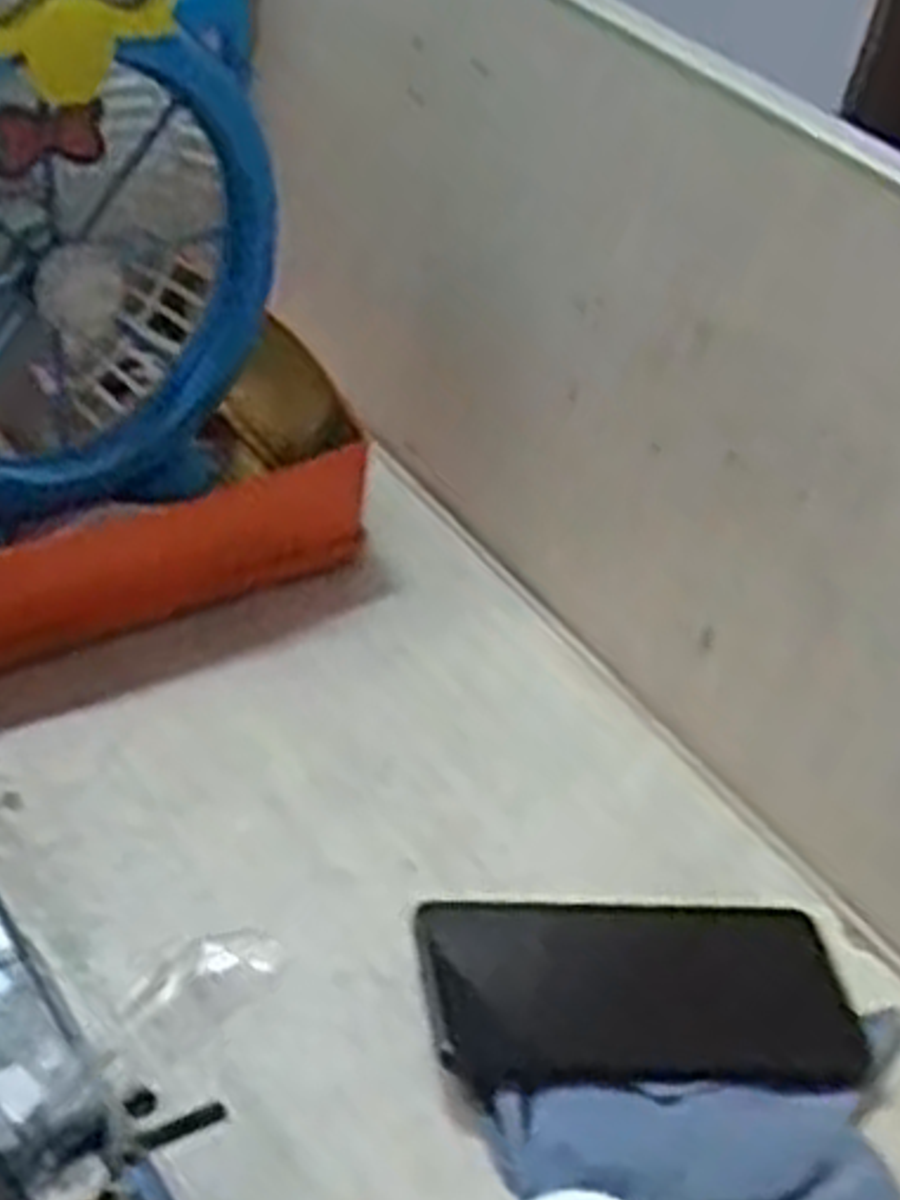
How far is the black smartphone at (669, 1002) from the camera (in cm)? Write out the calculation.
Opposite edges: (427, 1002), (845, 987)
Real size across the line of sight ≈ 15.3 cm
Size in the image = √((845 - 427)² + (1002 - 987)²) = 418 px
Focal length ≈ 1620 px
Distance from the camera = focal length · real size / size in the image = 1620 · 15.3 / 418 = 59.3 cm
